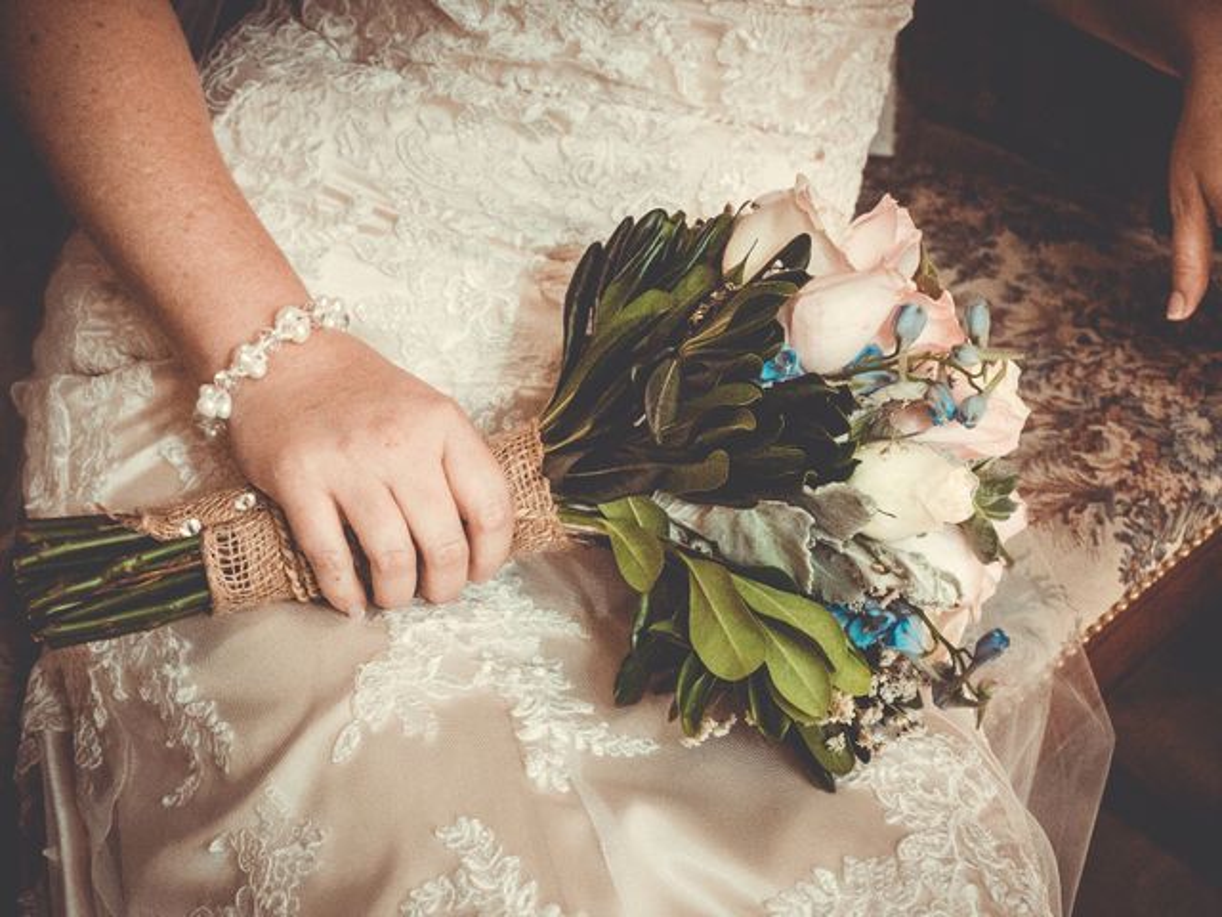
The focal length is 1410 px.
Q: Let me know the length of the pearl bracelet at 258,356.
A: I'd say 7.1 cm.
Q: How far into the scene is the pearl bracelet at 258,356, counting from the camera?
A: Somewhere near 55.0 cm.
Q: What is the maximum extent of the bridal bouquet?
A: Roughly 37.2 cm.
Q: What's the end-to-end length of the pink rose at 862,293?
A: Around 6.5 cm long.
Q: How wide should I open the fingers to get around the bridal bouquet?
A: Probably around 21.6 cm.
